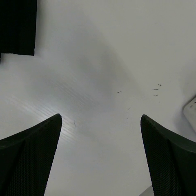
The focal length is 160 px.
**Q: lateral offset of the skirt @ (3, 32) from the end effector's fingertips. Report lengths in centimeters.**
Left by 11.2 centimeters.

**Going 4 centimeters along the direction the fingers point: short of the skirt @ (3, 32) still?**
Yes.

